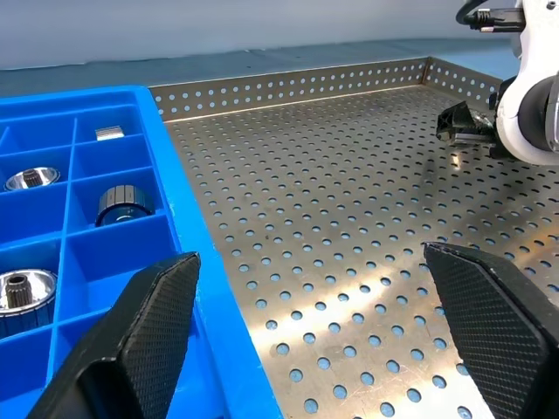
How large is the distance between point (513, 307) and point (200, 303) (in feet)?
0.299

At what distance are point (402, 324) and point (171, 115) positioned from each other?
34.3cm

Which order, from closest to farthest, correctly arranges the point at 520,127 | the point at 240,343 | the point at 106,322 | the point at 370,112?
the point at 106,322 → the point at 240,343 → the point at 520,127 → the point at 370,112

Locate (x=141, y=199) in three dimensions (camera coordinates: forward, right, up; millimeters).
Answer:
(214, -87, 9)

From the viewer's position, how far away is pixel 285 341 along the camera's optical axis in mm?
191

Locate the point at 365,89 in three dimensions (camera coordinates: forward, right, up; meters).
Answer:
(0.504, 0.122, 0.182)

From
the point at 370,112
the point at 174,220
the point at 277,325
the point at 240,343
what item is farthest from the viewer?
the point at 370,112

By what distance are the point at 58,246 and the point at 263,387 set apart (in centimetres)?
13.9

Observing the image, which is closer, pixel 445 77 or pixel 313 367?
pixel 313 367

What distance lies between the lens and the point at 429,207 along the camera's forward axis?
293 mm

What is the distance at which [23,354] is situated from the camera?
0.136 metres

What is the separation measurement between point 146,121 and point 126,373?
201 mm

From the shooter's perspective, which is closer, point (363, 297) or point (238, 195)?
point (363, 297)

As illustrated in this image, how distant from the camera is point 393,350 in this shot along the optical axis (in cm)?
19.2

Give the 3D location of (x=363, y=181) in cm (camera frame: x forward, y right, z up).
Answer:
(32.1, 7.6, 3.0)

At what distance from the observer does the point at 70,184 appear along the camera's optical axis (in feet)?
0.658

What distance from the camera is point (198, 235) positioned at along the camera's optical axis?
148 mm

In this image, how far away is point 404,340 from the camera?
0.197 meters

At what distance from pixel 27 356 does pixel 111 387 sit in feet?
0.356

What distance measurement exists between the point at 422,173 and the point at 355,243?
128 mm

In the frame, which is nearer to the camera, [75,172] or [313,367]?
[313,367]

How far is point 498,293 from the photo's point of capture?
0.234 feet

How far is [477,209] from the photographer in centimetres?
29.5
